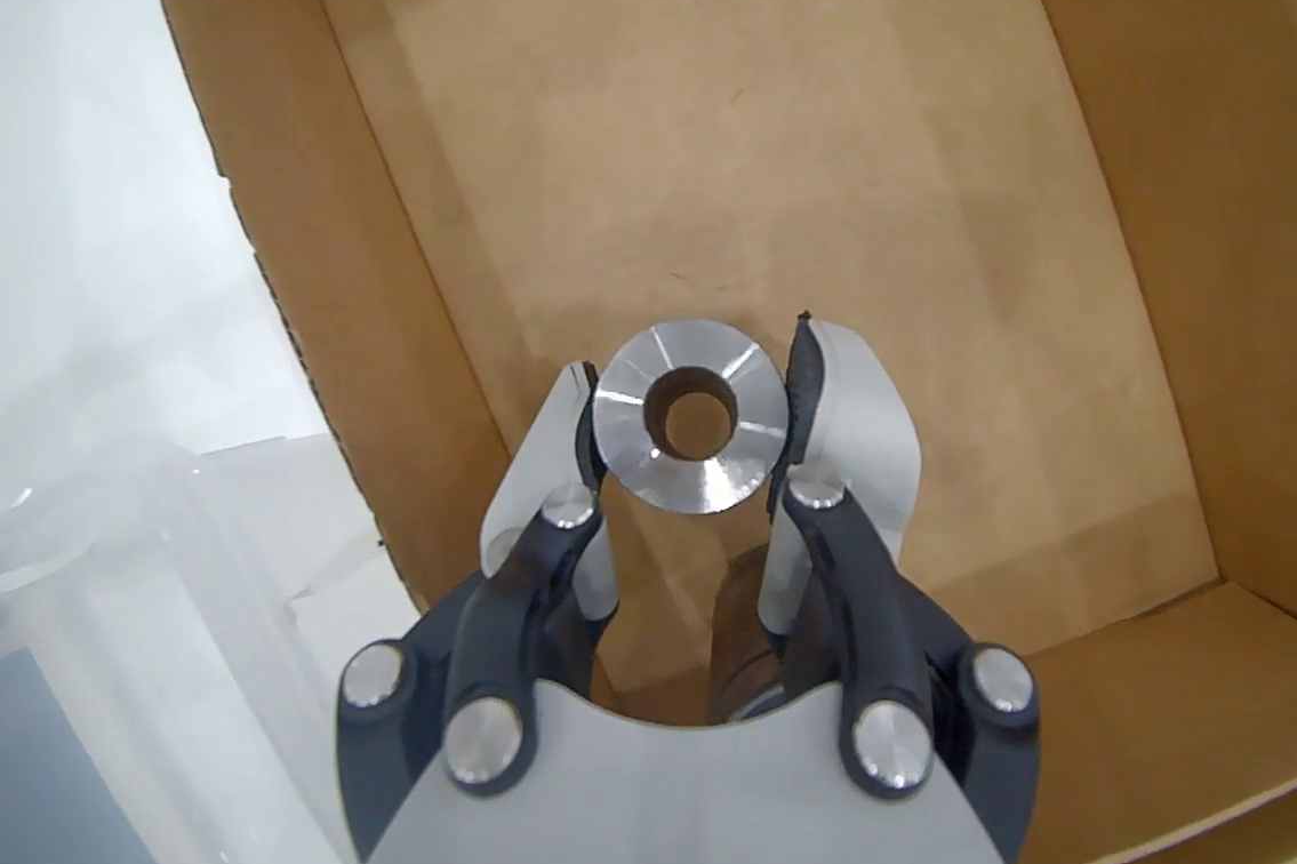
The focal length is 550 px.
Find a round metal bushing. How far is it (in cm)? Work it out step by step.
Pixel: (672, 368)
Opposite edges: (593, 416), (786, 416)
Size in the image = 786 - 593 = 193 px
Actual size ≈ 3.8 cm
Depth = focal length × actual size / size in the image = 550 × 3.8 / 193 = 10.8 cm
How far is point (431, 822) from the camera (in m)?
0.051
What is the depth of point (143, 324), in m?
0.183
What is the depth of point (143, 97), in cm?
17.5
